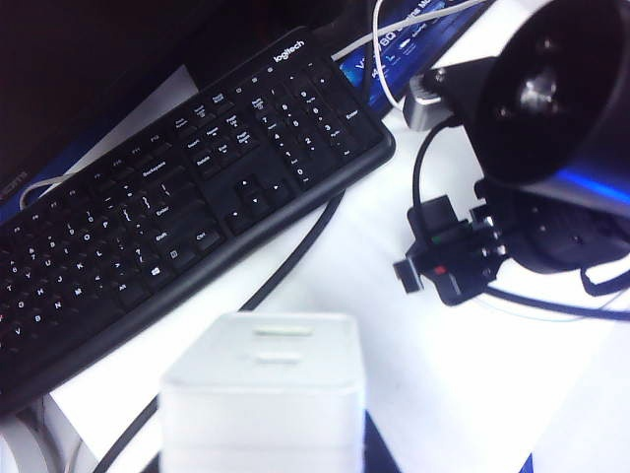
> i need the depth for the spot at x=385, y=298
Use centimetres. A rough figure will do.
approx. 35 centimeters
> Depth of the spot at x=33, y=389 from the viewer (centimetres)? A rough figure will do.
approx. 34 centimeters
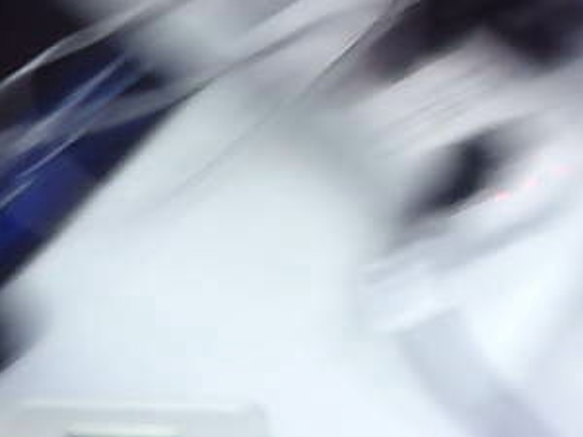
> i need the depth for the spot at x=335, y=41
Use centimetres. A rough figure will do.
approx. 53 centimeters
> Depth of the spot at x=440, y=127 from the viewer (centimetres)? A rough figure will do.
approx. 50 centimeters
